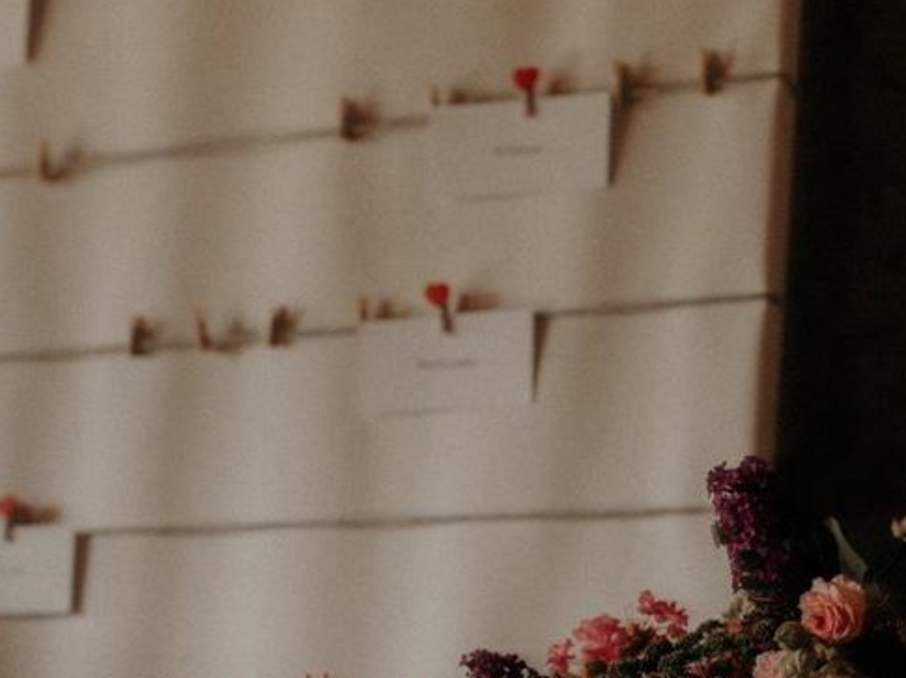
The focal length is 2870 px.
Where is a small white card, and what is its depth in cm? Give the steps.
Location: (520, 146)
Edge pixels: (428, 155), (611, 135)
Size in the image = √((611 − 428)² + (155 − 135)²) = 184 px
Real size ≈ 9.3 cm
Distance from the camera = focal length × real size / size in the image = 2870 × 9.3 / 184 = 145.1 cm
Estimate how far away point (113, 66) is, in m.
1.548
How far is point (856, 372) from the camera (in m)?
1.463
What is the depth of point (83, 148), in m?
1.549
